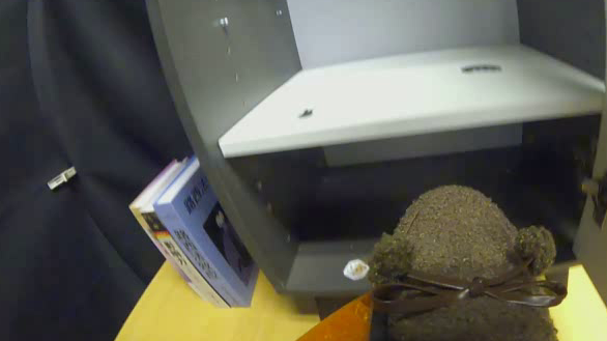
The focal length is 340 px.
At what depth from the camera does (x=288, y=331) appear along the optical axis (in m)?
0.439

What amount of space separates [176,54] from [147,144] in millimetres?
556

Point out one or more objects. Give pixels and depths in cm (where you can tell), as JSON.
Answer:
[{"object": "fuzzy brown shoe", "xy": [463, 257], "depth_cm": 11.3}, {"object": "pale shelf", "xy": [411, 96]}, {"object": "grey cabinet", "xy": [194, 29], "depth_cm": 27.0}]

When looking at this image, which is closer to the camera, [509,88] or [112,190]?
[509,88]

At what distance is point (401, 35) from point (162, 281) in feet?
2.292

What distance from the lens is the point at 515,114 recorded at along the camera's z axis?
20.8 cm

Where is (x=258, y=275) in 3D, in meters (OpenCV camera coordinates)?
(-0.086, 0.204, 0.561)

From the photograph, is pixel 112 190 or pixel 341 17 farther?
pixel 112 190

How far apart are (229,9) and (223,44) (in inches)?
2.07

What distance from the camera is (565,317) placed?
0.964 ft

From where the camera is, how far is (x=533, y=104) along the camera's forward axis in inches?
7.86

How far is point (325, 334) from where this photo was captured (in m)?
0.109

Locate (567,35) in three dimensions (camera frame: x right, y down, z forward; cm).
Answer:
(25.3, -15.8, 23.7)

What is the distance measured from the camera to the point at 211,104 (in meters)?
0.292

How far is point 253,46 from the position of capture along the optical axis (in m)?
0.372

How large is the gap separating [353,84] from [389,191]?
0.618 feet

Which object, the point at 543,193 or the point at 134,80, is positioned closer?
the point at 543,193

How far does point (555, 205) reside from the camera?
304 millimetres
